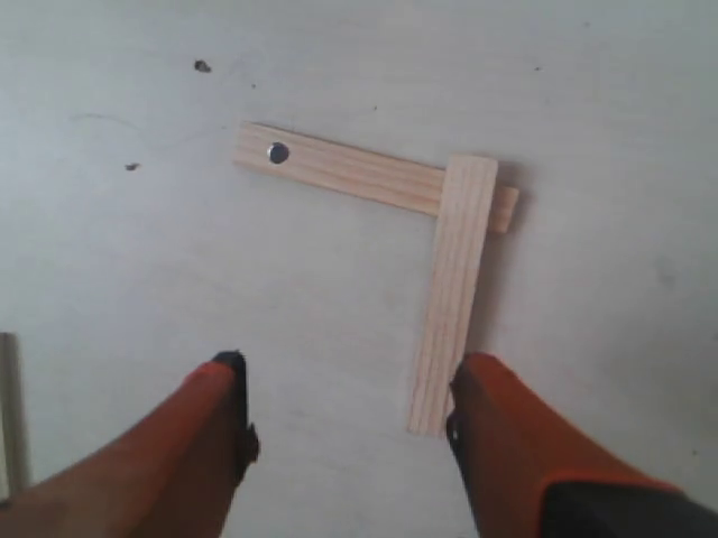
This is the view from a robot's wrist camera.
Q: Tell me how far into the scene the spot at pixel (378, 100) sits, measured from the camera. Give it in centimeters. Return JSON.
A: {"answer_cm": 21.4}
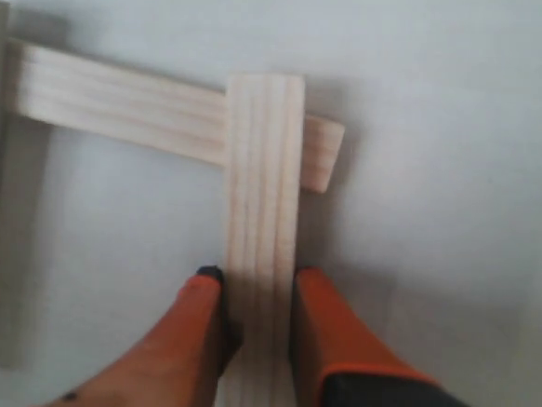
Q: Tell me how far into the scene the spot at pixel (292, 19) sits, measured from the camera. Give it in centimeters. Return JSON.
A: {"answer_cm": 11.2}
